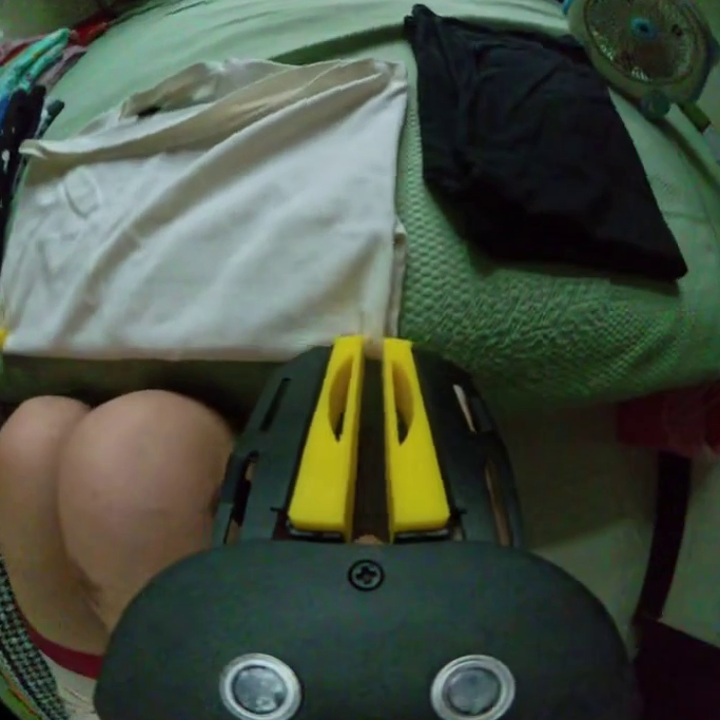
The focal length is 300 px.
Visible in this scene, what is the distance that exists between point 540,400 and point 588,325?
7.5cm

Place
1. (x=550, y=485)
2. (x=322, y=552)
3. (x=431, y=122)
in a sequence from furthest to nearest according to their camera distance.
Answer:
(x=550, y=485) > (x=431, y=122) > (x=322, y=552)

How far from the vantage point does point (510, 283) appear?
18.5 centimetres

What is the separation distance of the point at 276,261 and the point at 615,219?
28.3 cm

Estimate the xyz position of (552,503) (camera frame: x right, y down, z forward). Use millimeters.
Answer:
(510, 389, 631)

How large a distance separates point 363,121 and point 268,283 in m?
0.166

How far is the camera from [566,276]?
7.31 inches

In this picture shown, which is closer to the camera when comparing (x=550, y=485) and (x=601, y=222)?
(x=601, y=222)

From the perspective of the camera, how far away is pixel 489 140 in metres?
0.188

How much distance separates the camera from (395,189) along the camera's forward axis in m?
0.192

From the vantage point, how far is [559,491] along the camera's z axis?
0.636m

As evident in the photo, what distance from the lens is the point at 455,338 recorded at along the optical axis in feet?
0.624

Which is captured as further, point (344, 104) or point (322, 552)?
point (344, 104)

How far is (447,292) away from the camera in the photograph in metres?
0.185

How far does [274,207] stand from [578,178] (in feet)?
0.831

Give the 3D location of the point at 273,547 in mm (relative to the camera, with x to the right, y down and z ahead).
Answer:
(-17, 37, 50)

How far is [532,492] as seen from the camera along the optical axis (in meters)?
0.639

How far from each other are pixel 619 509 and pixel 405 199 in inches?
40.76

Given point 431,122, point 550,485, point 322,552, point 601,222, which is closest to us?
point 322,552

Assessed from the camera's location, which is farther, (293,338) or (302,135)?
(302,135)

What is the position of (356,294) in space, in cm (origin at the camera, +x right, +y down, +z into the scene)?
(-0.2, -4.1, 18.0)

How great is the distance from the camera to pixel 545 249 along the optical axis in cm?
17.8

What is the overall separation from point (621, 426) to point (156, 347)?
103.9 cm
